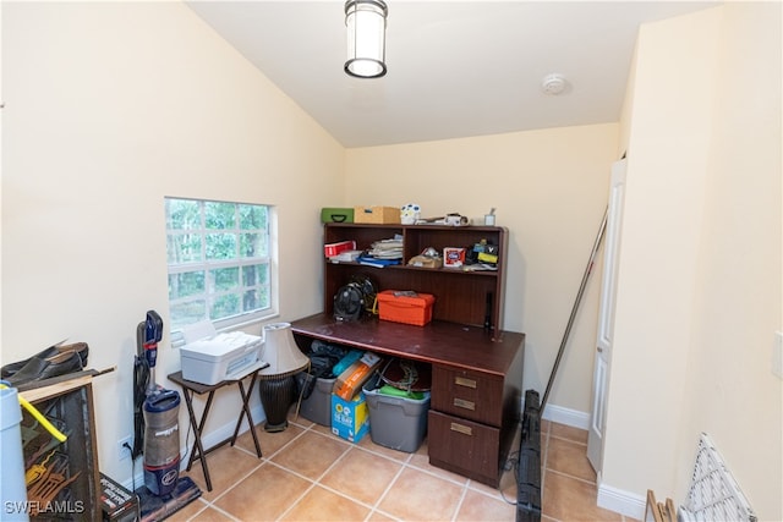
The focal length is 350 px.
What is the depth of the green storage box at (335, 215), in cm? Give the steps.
Endpoints: (320, 215), (353, 215)
Actual size: about 27.9 cm
Size in the image = 353 - 320 = 33 px
Distance = focal length * actual size / size in the image = 350 * 27.9 / 33 = 295.9 cm
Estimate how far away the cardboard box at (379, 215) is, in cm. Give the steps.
Endpoints: (353, 215), (400, 215)
Actual size: about 37.7 cm
Size in the image = 400 - 353 = 47 px
Distance = focal length * actual size / size in the image = 350 * 37.7 / 47 = 280.7 cm
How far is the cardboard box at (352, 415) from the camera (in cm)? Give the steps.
Endpoints: (357, 395), (356, 443)
Actual size: about 33.2 cm
Size in the image = sqrt((357 - 356)^2 + (443 - 395)^2) = 48 px
Distance = focal length * actual size / size in the image = 350 * 33.2 / 48 = 242.1 cm
